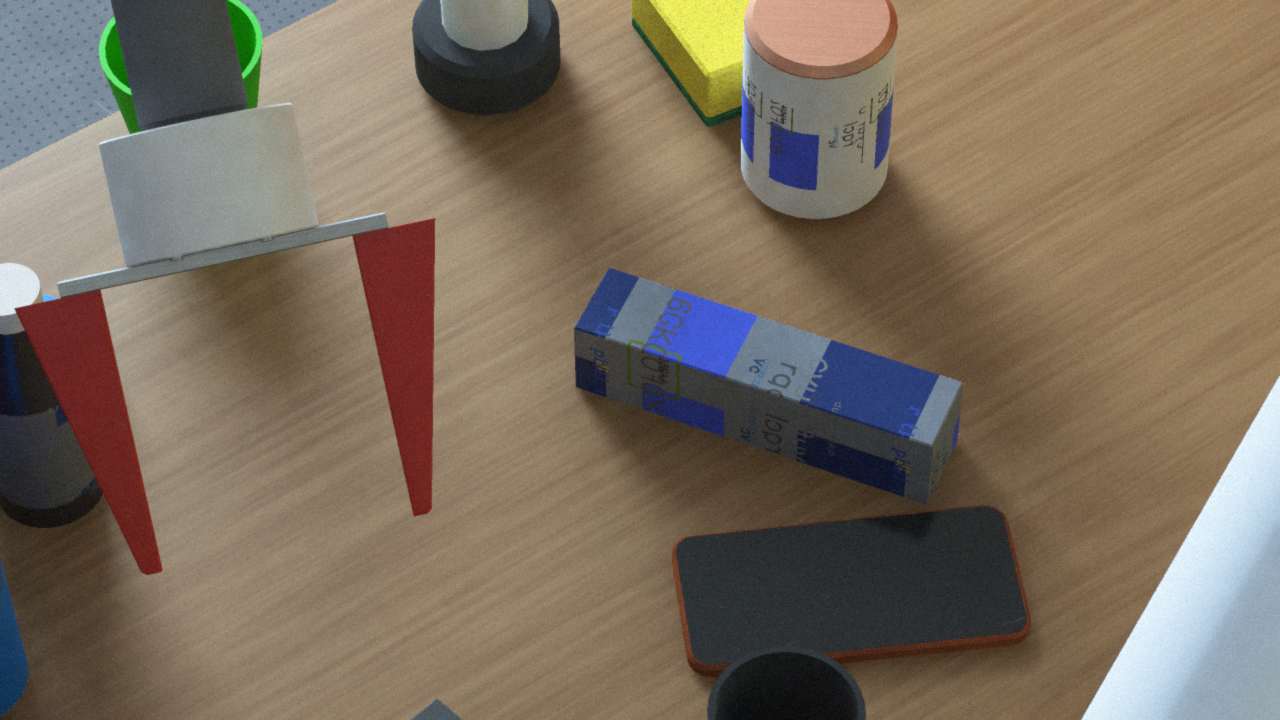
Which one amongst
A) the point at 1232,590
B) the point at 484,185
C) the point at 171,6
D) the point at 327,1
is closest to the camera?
the point at 1232,590

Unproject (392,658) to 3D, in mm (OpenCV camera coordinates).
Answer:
(-112, 135, 1558)

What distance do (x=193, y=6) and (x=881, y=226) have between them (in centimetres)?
54.3

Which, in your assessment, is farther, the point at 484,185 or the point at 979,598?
the point at 484,185

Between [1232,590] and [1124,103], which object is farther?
[1124,103]

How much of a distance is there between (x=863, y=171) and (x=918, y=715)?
11.81 inches

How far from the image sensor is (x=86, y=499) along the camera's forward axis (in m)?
1.603

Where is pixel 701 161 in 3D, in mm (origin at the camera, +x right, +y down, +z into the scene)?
(31, -101, 1747)

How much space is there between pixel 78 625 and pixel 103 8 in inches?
59.28

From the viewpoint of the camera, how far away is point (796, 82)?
164.3 centimetres

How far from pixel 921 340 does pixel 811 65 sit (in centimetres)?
14.6

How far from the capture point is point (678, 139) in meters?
1.757

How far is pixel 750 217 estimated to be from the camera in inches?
67.84

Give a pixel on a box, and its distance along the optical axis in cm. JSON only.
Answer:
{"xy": [768, 385], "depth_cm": 159.7}

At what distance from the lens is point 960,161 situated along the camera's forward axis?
174.6 centimetres

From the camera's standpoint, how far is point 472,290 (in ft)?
5.559

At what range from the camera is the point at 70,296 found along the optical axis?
4.174 ft

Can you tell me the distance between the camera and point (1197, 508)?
1.607 metres
